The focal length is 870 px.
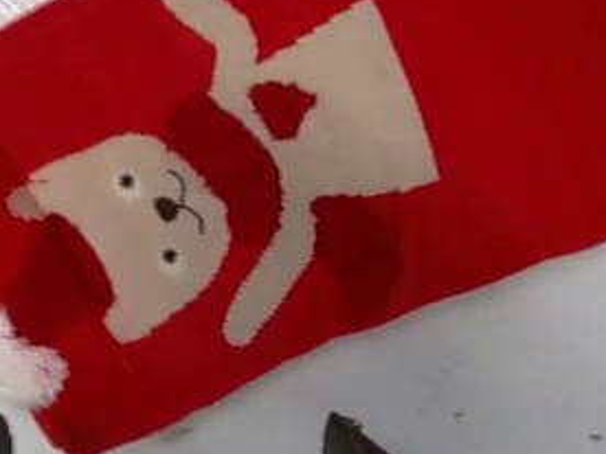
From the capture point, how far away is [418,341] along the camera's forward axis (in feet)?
0.62

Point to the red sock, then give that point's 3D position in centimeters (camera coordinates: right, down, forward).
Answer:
(418, 97), at (2.1, -2.4, 16.8)

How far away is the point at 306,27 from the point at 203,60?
0.065 feet

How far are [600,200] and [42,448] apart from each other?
0.13 meters

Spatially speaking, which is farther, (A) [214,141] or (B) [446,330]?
(B) [446,330]

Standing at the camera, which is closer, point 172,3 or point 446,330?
point 172,3

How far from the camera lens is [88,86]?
166mm

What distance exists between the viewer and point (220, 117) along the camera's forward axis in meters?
0.17

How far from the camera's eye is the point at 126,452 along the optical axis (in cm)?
18.8

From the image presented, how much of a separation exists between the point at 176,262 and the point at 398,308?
0.05m

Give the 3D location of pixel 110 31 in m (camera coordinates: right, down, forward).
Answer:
(-0.037, -0.037, 0.166)

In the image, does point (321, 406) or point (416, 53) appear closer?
point (416, 53)

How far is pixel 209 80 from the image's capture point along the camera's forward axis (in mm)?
164

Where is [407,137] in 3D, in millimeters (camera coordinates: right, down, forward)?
(19, -16, 169)

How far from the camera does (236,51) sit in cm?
16.4

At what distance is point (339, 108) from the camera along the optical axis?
0.17 meters

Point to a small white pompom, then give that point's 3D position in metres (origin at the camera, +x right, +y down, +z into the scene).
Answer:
(18,360), at (-0.057, 0.027, 0.167)

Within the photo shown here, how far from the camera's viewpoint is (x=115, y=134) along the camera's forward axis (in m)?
0.17

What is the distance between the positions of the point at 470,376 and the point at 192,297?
64 mm
